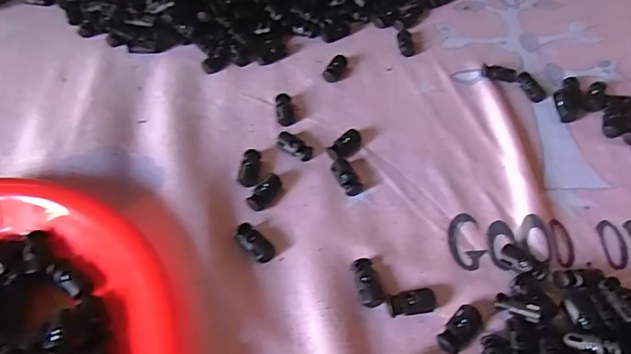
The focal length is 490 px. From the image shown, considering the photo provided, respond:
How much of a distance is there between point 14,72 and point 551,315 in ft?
1.444

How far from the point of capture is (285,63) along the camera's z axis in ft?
1.355

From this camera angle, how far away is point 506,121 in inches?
14.34

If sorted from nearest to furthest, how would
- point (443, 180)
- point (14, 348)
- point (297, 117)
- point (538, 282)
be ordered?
point (14, 348)
point (538, 282)
point (443, 180)
point (297, 117)

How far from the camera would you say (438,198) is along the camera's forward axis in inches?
12.87

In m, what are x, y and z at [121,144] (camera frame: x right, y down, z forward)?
(-0.139, -0.023, 0.350)

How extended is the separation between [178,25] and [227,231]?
212 mm

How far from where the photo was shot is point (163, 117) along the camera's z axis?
14.60 inches

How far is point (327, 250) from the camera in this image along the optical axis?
0.300 meters

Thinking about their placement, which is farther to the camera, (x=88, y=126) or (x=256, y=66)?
(x=256, y=66)

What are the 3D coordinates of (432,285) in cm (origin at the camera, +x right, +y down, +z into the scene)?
(6.9, 6.4, 28.6)

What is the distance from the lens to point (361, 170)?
0.341 metres

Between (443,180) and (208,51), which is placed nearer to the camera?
(443,180)

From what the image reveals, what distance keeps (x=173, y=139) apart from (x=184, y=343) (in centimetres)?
16.1

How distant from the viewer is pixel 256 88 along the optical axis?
0.396 meters

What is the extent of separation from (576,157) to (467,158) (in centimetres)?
7.8

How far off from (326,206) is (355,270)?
5.3cm

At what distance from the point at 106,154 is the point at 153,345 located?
0.153m

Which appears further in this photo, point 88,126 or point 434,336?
point 88,126

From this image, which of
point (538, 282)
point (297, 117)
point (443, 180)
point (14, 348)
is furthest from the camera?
point (297, 117)

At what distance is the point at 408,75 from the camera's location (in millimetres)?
401

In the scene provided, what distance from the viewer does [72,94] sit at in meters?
0.386

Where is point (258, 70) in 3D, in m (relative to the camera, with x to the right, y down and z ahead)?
(-0.048, -0.090, 0.408)
